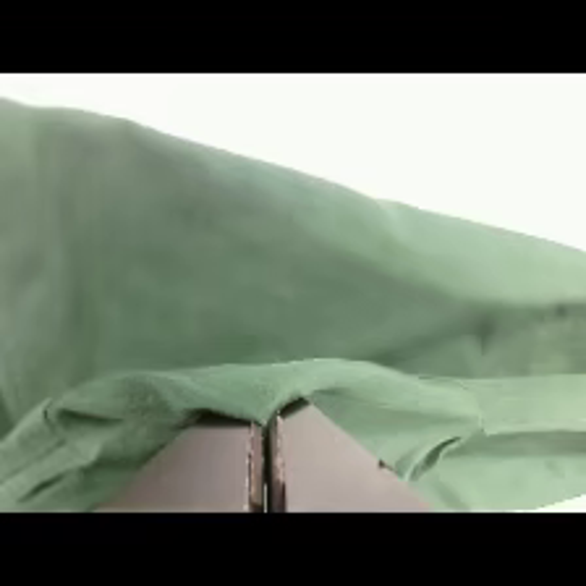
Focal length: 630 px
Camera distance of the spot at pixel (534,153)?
I'd estimate 342 mm.
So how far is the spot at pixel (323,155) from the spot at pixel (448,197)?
They're about 83 mm apart.
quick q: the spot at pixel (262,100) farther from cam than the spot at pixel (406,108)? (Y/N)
N
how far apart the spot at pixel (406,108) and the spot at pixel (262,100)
~76 mm
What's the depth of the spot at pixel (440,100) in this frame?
Approximately 294 mm.
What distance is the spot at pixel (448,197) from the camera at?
Its depth is about 314 mm.
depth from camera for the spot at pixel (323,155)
It's 265 mm away.
